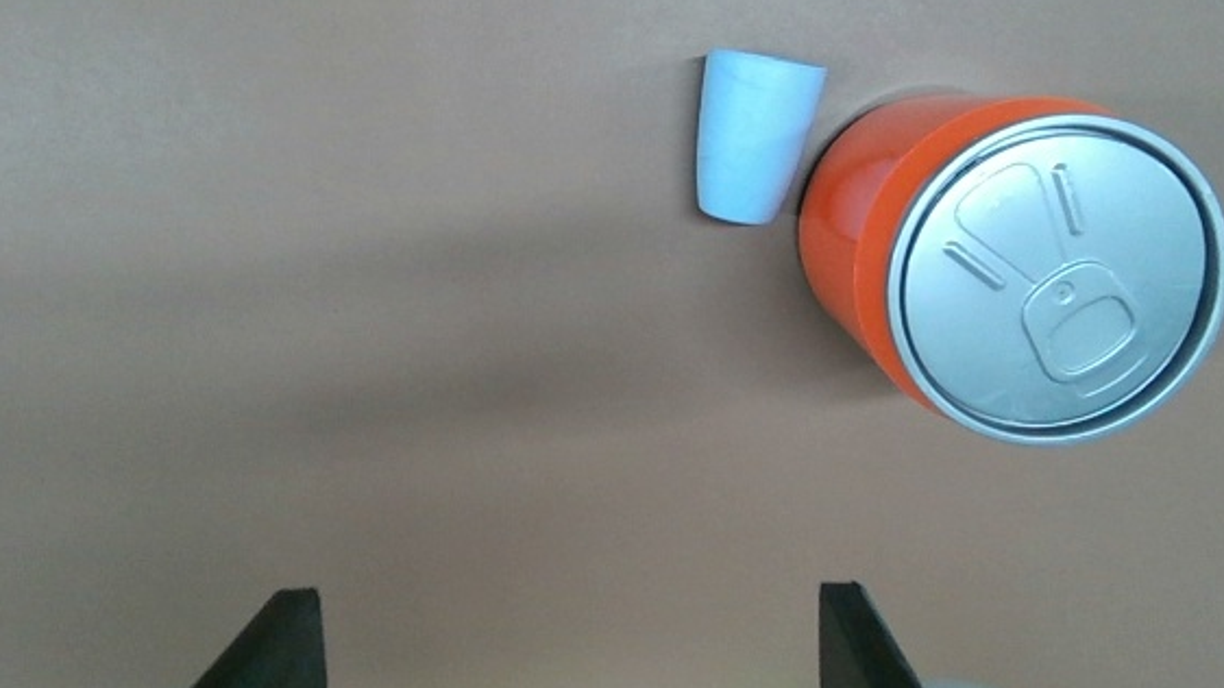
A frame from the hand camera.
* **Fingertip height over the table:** 457 mm
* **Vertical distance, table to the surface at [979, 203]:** 190 mm
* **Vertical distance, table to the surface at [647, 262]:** 0 mm
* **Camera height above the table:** 602 mm
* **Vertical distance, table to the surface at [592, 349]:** 0 mm
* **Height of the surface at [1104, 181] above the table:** 191 mm
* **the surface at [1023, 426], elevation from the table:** 193 mm
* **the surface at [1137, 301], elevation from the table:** 191 mm
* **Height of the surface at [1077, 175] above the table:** 191 mm
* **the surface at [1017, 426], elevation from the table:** 193 mm
